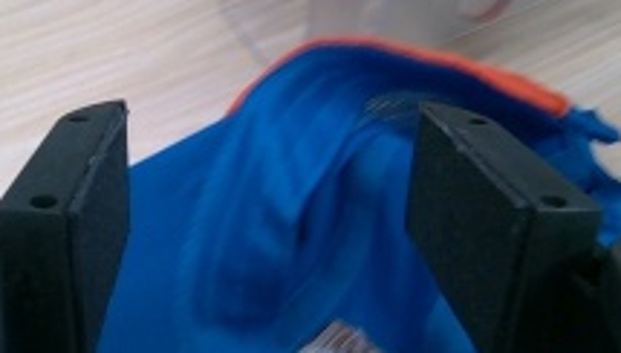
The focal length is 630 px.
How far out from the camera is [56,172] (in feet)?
0.267

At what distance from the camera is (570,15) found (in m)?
0.299

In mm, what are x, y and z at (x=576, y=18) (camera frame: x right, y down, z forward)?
(119, -72, 298)

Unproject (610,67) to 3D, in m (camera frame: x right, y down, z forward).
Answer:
(0.126, -0.046, 0.282)

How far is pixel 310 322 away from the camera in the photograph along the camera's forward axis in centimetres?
19.1

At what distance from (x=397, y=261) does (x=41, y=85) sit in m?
0.152

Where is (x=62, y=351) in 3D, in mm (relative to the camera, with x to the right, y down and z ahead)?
(-31, 22, 77)

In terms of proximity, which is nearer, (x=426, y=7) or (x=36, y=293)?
(x=36, y=293)

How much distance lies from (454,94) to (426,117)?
0.326 ft

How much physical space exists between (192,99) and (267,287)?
99mm

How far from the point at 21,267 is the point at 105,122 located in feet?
0.101

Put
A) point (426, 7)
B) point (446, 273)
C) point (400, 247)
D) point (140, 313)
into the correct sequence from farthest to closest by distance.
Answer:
point (426, 7)
point (400, 247)
point (140, 313)
point (446, 273)

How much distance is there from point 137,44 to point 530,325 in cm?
21.1

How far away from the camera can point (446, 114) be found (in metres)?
0.109

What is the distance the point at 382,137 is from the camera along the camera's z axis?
0.665ft

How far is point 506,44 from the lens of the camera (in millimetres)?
282

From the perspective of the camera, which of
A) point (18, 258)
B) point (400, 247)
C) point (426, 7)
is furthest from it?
point (426, 7)

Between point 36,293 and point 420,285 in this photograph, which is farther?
point 420,285

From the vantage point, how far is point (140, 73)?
24.6 centimetres

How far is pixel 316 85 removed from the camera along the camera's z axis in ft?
0.645

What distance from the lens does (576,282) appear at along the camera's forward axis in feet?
0.268

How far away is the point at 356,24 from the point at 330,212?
0.250ft
